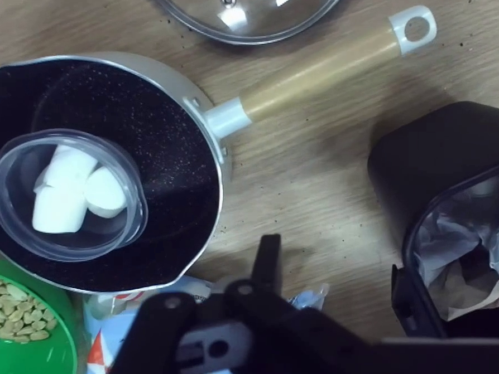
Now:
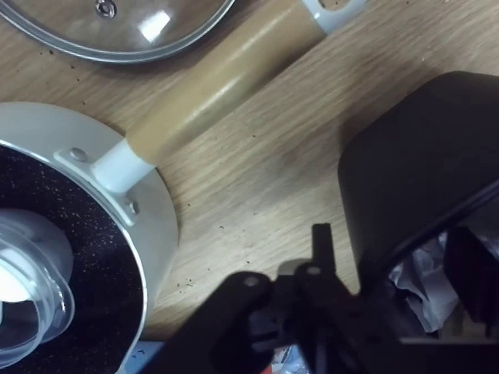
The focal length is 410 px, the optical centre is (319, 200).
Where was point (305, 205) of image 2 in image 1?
[331, 183]
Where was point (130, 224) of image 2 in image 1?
[221, 162]
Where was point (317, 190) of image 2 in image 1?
[344, 172]
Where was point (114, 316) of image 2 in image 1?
[159, 245]
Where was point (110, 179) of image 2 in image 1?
[216, 125]
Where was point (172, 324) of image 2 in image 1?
[199, 262]
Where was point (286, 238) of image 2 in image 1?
[310, 207]
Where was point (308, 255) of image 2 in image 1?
[325, 224]
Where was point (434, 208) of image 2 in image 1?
[470, 171]
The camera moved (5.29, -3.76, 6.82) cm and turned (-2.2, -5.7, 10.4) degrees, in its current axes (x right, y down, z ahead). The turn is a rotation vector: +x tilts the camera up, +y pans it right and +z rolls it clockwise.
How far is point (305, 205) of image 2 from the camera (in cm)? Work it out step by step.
Same point in image 1: (331, 183)
Lens distortion: small
Without the rotation = (331, 183) rotated by (2.2, 5.7, -10.4) degrees = (367, 161)
Parallax in x = 367 - 305 = 62 px
Pixels from centre = 367 - 319 = 48 px
Depth = (focal length · move right - pixels from centre · move ahead) / parallax = (410 · 5.29 - 48 · 6.82) / 62 = (2168.9 - 327.36) / 62 = 1841.54 / 62 = 29.7 cm
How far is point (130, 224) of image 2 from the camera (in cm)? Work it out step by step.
Same point in image 1: (221, 162)
Lens distortion: small
Without the rotation = (221, 162) rotated by (2.2, 5.7, -10.4) degrees = (256, 161)
Parallax in x = 256 - 130 = 126 px
Pixels from centre = 256 - 319 = -63 px
Depth = (focal length · move right - pixels from centre · move ahead) / parallax = (410 · 5.29 - (-63) · 6.82) / 126 = (2168.9 - (-429.66)) / 126 = 2598.56 / 126 = 20.6 cm
